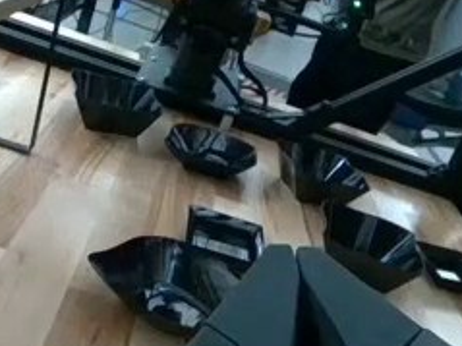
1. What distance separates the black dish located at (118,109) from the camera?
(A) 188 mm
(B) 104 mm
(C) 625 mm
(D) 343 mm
(C)
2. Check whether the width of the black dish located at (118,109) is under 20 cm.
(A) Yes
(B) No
(A)
